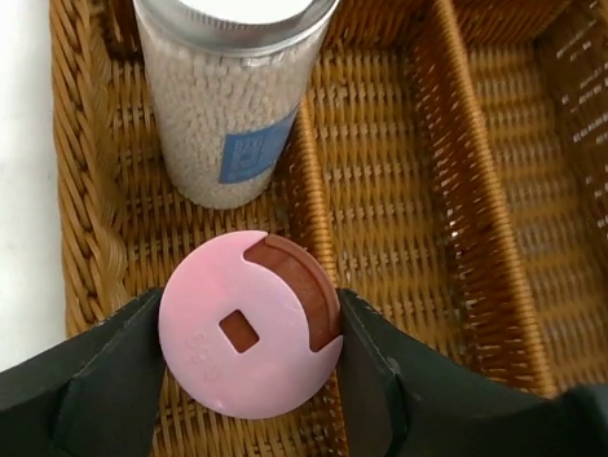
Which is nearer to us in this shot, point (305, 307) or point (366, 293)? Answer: That's point (305, 307).
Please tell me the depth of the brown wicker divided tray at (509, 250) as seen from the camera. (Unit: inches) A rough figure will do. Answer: About 9 inches.
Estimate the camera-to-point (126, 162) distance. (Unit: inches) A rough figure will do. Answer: Close to 10 inches.
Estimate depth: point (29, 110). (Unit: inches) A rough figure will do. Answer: 10 inches.
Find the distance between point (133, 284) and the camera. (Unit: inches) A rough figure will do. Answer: Roughly 9 inches.
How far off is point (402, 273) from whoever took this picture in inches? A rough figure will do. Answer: Depth: 11 inches.
